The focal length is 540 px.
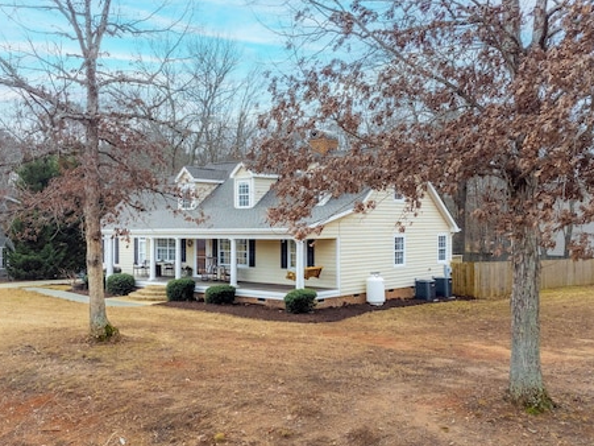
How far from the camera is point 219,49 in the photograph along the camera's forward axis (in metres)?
32.8

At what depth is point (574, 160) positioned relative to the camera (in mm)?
4856

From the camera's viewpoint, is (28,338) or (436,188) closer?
(436,188)

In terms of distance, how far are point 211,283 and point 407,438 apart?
1490 cm

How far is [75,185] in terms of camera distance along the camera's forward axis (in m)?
9.23

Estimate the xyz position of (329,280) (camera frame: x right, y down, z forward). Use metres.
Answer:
(1.10, 1.95, 18.28)

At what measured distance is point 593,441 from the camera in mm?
5623

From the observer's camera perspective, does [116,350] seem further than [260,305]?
No

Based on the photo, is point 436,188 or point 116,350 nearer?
point 436,188

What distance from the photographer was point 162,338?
10.9 metres

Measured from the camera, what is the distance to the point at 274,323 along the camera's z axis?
14.4 metres

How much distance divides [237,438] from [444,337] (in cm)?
821

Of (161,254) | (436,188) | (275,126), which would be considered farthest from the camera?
(161,254)

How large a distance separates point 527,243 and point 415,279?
14584 mm

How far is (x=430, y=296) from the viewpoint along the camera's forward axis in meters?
19.8

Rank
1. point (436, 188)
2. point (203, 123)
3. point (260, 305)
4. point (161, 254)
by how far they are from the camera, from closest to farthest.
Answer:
point (436, 188)
point (260, 305)
point (161, 254)
point (203, 123)

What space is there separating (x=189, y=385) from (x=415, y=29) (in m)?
5.56

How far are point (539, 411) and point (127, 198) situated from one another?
24.7 feet

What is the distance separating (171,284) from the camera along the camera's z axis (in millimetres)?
18687

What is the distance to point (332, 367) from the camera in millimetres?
8810

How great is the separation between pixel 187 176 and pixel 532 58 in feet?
56.8

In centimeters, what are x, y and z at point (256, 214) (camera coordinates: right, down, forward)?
(-146, -30, 1889)

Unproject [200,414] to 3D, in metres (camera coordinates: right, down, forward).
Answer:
(-1.16, 2.31, 6.39)
